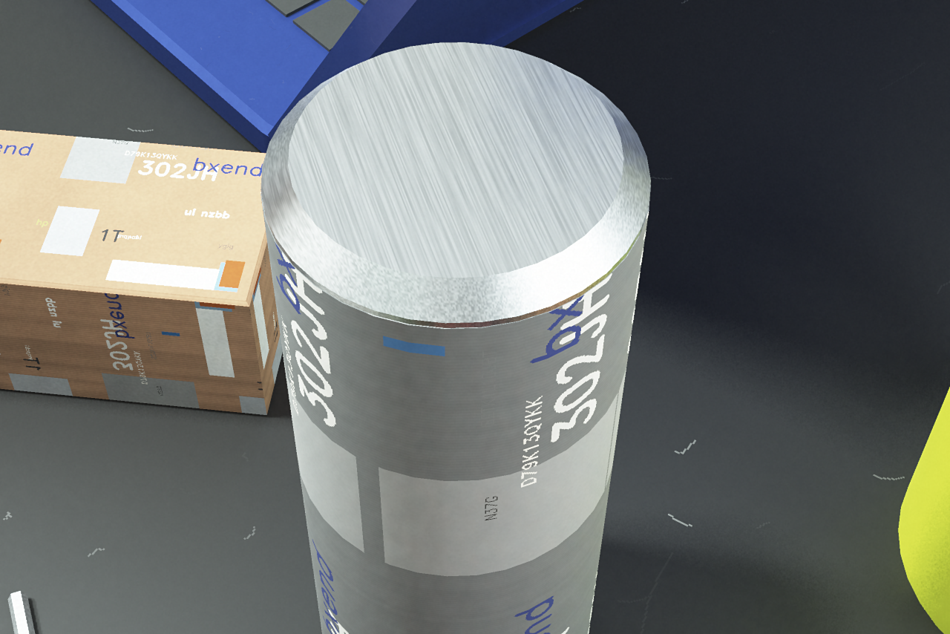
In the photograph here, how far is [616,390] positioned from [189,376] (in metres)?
0.135

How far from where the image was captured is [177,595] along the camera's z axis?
1.022ft

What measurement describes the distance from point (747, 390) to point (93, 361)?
0.480ft

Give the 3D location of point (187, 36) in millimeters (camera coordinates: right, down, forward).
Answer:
(-77, -75, 405)

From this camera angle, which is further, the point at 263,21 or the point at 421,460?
the point at 263,21

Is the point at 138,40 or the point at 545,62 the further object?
the point at 138,40

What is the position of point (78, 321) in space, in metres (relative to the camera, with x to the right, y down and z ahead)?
(-0.084, 0.001, 0.321)

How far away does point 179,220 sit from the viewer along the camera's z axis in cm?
32.5

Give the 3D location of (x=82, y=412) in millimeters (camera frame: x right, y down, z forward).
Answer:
(-88, 21, 341)

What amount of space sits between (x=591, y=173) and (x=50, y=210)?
0.164m

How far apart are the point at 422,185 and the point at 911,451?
0.583ft

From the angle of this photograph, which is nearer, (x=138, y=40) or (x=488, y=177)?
(x=488, y=177)

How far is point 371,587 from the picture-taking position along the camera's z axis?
0.814ft

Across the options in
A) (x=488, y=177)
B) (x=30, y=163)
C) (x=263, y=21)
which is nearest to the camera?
(x=488, y=177)

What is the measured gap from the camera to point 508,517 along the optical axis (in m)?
0.227

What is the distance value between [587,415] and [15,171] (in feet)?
0.559

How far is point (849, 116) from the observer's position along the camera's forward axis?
40.5cm

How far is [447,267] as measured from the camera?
19.1cm

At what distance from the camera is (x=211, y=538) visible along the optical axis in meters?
0.320

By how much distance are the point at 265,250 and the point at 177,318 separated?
23mm

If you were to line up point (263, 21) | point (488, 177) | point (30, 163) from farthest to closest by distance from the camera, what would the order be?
point (263, 21) > point (30, 163) > point (488, 177)

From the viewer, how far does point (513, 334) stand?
19.3 cm

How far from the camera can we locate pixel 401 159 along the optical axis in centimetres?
20.3
